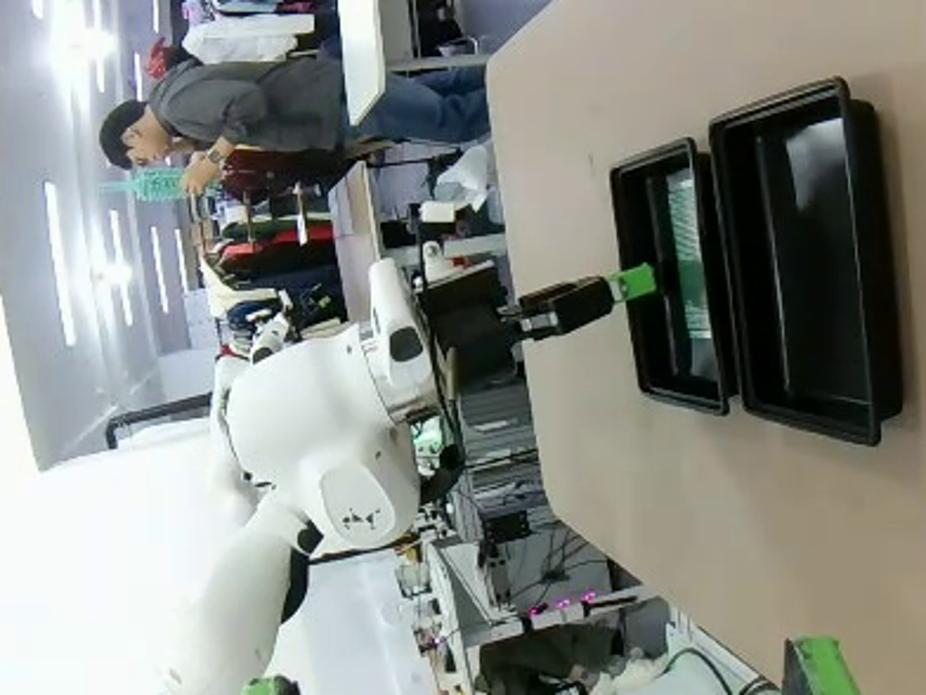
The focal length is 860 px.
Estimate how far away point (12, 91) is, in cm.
338.1
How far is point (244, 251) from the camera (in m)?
3.424
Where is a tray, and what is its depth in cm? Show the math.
Position in the image: (799, 173)
Edge pixels: (789, 93), (827, 434)
Size in pixels = √((827 - 789)² + (434 - 93)²) = 343 px
Actual size ≈ 19.2 cm
Depth = focal length × actual size / size in pixels = 860 × 19.2 / 343 = 48.1 cm
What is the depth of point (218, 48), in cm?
347.4
